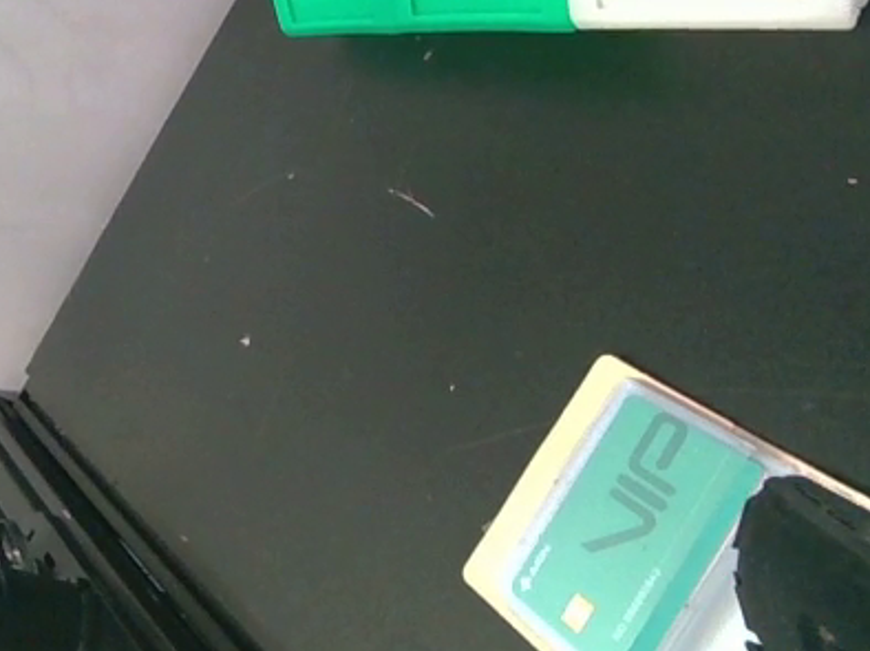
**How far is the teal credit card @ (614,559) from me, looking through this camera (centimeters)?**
The depth is 29.3 centimetres.

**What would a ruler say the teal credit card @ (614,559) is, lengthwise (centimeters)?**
Roughly 8.7 centimetres.

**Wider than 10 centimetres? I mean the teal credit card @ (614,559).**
no

